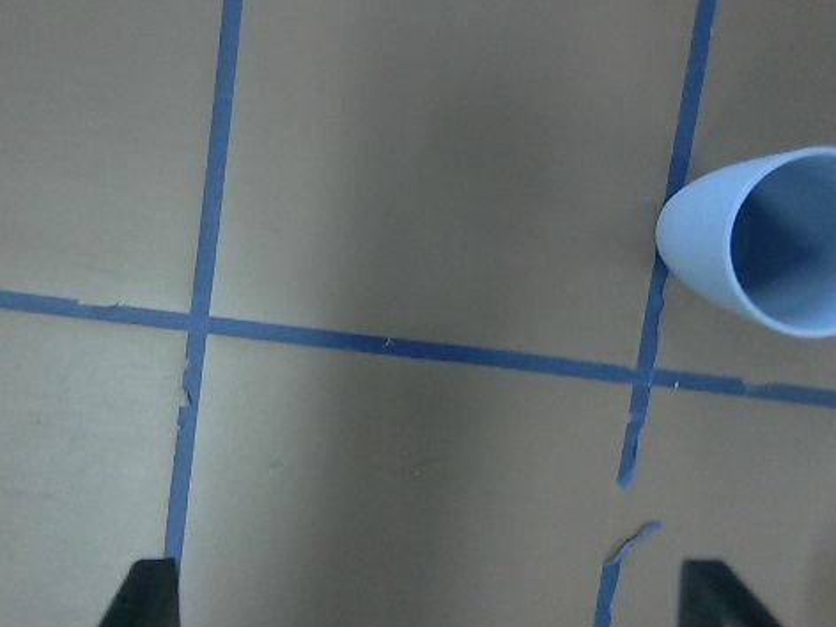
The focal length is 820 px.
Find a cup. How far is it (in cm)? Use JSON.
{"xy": [792, 238], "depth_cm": 40.7}
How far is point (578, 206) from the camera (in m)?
0.43
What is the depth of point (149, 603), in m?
0.13
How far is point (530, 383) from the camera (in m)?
0.44
